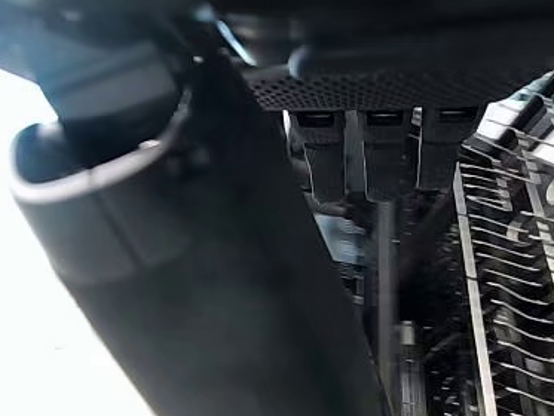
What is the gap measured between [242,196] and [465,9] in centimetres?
3.2

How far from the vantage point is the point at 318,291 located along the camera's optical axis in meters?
0.06

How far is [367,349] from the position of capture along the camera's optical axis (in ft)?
0.23

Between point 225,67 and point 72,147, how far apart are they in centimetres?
1.9

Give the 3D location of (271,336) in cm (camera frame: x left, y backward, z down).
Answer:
(0.1, -5.9, 1.7)

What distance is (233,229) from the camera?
0.05 meters

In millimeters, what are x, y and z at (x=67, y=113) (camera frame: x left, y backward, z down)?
(22, -54, -10)

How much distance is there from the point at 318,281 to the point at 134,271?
0.02m

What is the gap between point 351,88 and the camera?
0.262 ft

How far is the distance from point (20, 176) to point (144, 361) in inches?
1.01

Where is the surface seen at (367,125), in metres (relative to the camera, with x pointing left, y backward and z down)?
(-0.025, -0.126, -0.023)

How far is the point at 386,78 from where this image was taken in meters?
0.07

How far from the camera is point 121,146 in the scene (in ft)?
0.18

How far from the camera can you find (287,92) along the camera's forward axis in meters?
0.08

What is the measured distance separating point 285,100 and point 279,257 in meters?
0.04

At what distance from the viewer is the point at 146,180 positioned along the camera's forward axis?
5.0cm

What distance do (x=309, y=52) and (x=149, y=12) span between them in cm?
1.7

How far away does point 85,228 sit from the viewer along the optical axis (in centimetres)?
5.1
